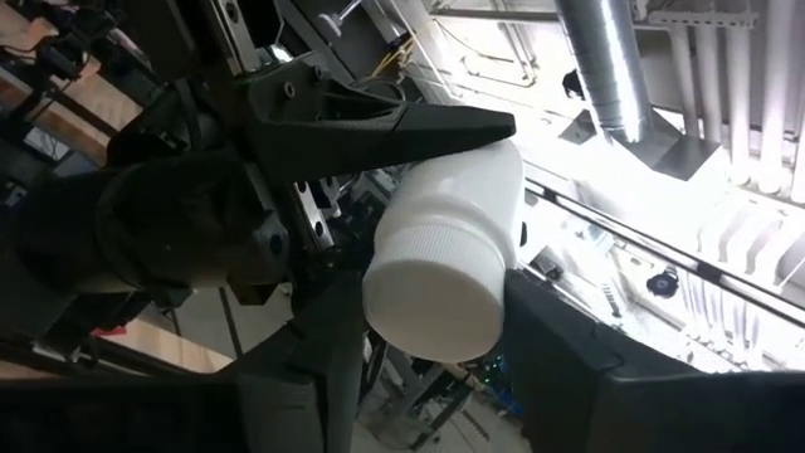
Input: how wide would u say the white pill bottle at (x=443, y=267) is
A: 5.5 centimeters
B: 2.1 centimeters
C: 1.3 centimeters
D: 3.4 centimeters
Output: D: 3.4 centimeters
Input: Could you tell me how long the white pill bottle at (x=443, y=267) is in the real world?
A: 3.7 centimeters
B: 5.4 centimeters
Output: B: 5.4 centimeters
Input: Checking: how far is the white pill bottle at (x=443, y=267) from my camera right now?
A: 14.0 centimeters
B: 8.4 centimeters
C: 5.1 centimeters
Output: B: 8.4 centimeters
